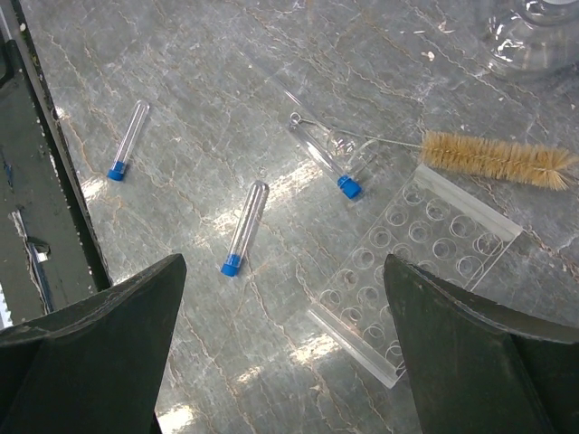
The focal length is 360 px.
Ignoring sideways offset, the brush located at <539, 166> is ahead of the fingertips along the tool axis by 3.5 inches.
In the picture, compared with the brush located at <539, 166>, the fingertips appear lower.
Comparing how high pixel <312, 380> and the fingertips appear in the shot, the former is lower.
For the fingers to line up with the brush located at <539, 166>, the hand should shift 6.5 inches to the right.
